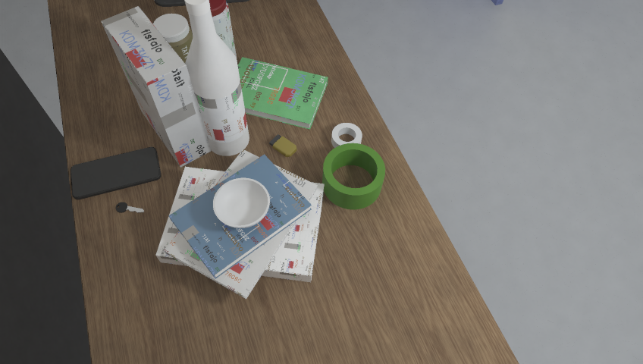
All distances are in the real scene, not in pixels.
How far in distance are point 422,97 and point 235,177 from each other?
1.598 metres

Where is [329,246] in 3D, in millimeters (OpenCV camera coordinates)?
(13, 102, 760)

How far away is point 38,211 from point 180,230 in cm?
68.5

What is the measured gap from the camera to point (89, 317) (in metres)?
0.690

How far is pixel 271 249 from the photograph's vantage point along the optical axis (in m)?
0.713

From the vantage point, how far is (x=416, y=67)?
2.287 meters

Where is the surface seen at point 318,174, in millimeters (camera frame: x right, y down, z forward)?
(-6, -13, 829)

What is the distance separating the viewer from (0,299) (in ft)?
2.880

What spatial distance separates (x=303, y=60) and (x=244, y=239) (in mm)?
434

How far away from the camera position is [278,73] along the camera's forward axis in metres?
0.928

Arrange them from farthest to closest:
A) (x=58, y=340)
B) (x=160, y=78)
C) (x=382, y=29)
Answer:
1. (x=382, y=29)
2. (x=58, y=340)
3. (x=160, y=78)

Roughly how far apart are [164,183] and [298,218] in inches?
9.77

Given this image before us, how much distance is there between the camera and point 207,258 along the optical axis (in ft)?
2.254

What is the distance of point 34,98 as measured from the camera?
141.6 cm

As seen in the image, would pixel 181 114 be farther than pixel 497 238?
No

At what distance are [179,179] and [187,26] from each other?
0.259 m

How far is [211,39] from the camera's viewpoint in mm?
652

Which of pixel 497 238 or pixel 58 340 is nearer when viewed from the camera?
pixel 58 340

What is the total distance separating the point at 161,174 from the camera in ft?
2.691

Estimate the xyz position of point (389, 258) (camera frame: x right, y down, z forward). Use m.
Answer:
(0.107, 0.121, 0.751)

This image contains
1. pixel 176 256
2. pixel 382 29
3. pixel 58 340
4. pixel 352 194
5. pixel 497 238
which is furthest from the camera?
pixel 382 29

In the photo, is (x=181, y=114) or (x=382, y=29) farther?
(x=382, y=29)

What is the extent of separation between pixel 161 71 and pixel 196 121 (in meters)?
0.121
